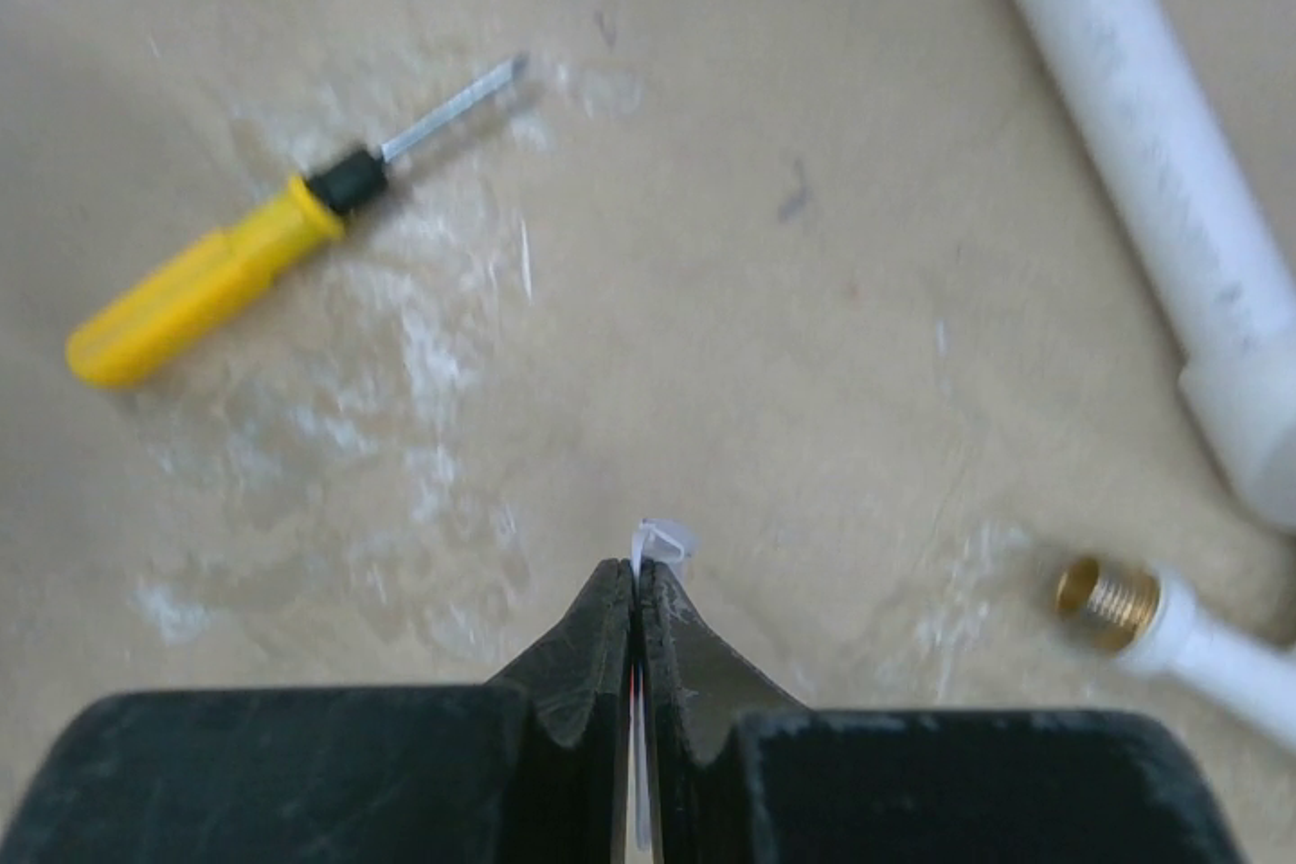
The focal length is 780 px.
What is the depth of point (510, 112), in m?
0.215
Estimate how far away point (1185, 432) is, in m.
0.207
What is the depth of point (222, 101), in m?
0.218
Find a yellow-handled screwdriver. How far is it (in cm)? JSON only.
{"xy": [211, 279], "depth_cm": 20.1}
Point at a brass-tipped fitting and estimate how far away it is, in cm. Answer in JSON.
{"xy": [1107, 593], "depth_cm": 18.7}
